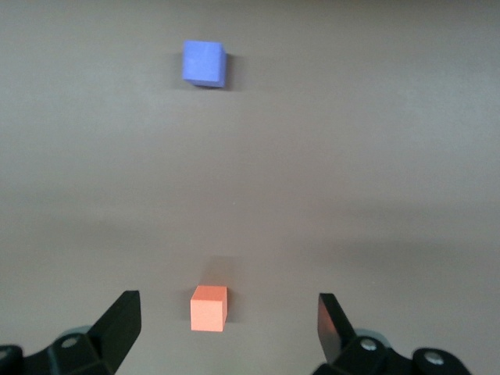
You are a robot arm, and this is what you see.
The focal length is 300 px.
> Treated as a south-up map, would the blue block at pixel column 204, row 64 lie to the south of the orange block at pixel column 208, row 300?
yes
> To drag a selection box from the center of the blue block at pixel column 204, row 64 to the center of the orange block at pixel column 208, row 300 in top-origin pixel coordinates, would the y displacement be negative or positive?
positive
